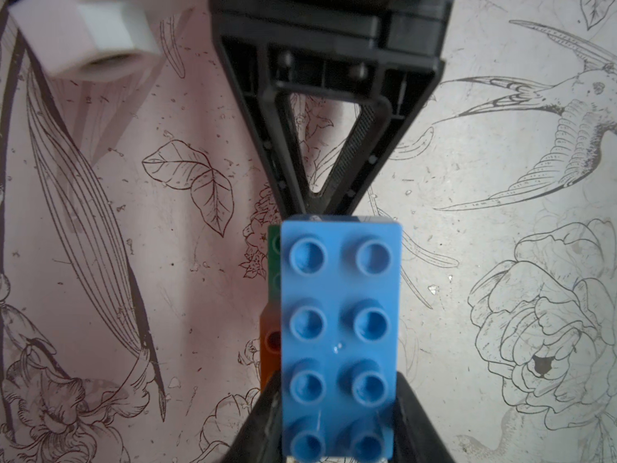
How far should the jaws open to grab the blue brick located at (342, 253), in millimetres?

Best guess: 33 millimetres.

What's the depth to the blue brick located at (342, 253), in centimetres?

Somewhere near 7.6 centimetres.

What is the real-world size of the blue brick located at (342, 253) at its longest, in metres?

It comes to about 0.065 metres.

